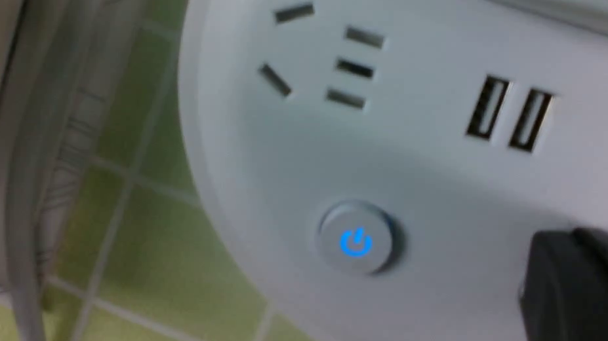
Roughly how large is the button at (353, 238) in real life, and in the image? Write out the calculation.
Physical size: about 1.5 cm
Edges: (318, 238), (392, 238)
Apparent size = 392 - 318 = 74 px
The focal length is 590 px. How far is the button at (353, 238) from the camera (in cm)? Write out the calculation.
Depth = focal length * physical size / apparent size = 590 * 1.5 / 74 = 12.0 cm
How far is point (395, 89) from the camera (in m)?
0.112
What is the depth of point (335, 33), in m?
0.110
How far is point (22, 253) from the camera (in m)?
0.153
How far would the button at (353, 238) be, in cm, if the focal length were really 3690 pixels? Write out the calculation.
Depth = focal length * physical size / apparent size = 3690 * 1.5 / 74 = 74.8 cm
